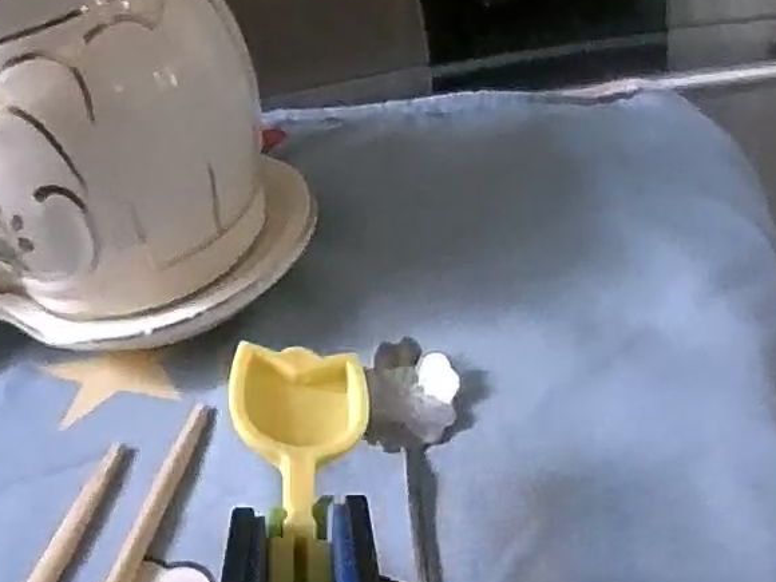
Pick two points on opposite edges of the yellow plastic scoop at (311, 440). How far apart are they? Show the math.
Real size ~ 2.0 cm
Endpoints: (239, 433), (353, 444)
Apparent size = sqrt((353 - 239)**2 + (444 - 433)**2) = 115 px
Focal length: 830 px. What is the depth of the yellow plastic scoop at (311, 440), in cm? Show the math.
Distance = focal length * real size / apparent size = 830 * 2.0 / 115 = 14.4 cm
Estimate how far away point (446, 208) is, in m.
0.258
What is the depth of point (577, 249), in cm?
22.9
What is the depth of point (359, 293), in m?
0.239
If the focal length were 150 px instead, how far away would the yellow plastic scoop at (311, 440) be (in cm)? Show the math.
Distance = focal length * real size / apparent size = 150 * 2.0 / 115 = 2.6 cm
